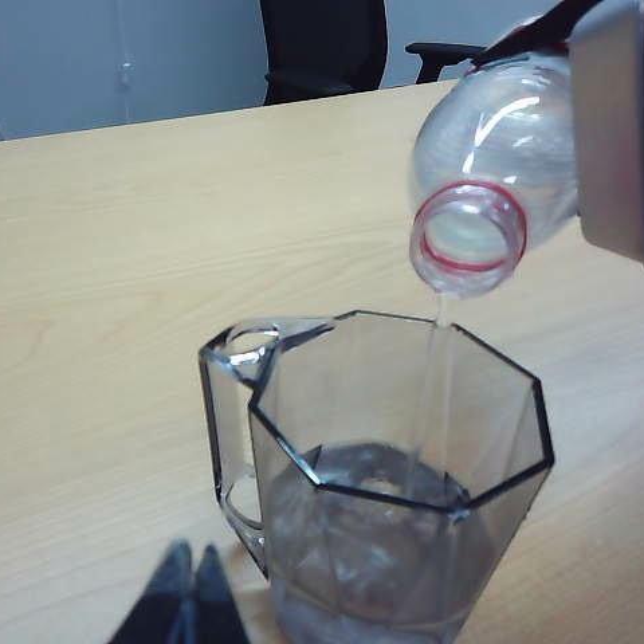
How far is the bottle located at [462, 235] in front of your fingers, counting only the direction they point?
11.0 centimetres

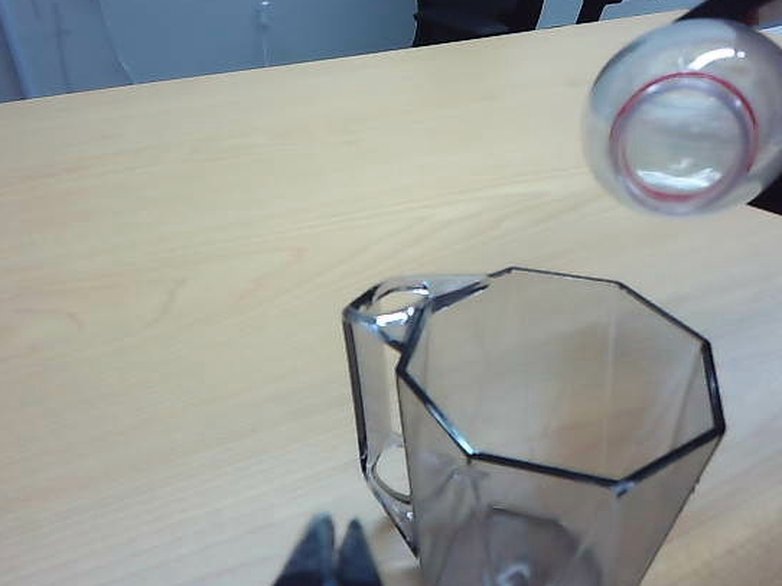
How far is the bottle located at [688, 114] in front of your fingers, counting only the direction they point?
9.6 centimetres

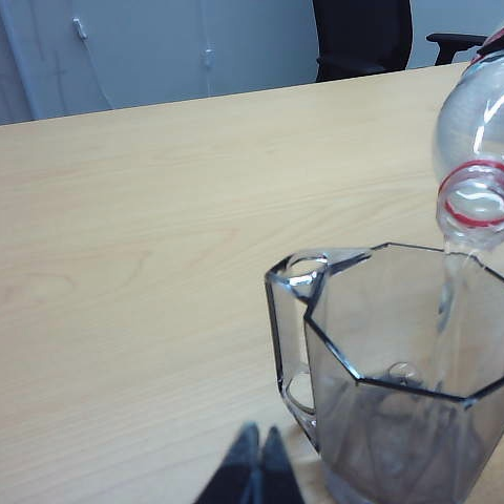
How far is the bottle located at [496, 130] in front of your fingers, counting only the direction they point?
13.8 centimetres

